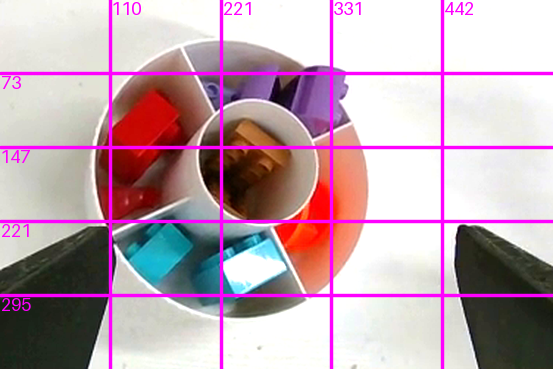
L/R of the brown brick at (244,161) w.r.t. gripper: Left.
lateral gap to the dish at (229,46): Left by 3.2 cm.
